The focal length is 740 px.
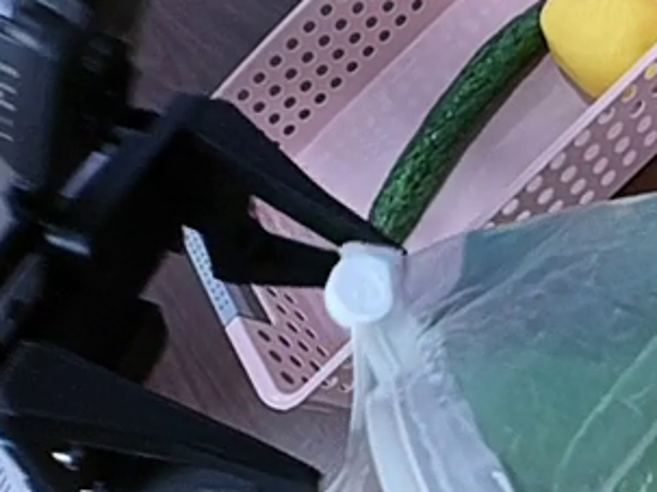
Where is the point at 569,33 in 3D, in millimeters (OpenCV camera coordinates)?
(118, -108, 345)

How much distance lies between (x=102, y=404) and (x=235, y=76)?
0.316 m

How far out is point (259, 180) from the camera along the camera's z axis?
217mm

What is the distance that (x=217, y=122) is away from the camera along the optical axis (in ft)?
0.734

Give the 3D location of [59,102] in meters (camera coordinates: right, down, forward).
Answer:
(-0.055, -0.028, 0.141)

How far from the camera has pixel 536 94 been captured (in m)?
0.409

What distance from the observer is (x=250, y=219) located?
239 mm

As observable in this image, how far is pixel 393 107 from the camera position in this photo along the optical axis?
472 mm

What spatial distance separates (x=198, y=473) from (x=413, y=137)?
0.930 ft

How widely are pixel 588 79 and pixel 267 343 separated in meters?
0.210

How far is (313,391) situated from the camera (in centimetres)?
34.1

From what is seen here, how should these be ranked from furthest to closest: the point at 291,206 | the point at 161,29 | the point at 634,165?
the point at 161,29 > the point at 634,165 > the point at 291,206

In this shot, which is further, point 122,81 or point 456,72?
point 456,72

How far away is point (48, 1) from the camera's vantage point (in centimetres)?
13.2

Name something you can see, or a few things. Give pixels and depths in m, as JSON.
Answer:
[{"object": "cucumber", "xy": [454, 126], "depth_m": 0.412}, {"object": "lemon", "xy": [603, 27], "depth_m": 0.328}]

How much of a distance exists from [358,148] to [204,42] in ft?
0.796

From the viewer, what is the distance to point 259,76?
0.455 meters

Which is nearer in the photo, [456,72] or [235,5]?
[456,72]
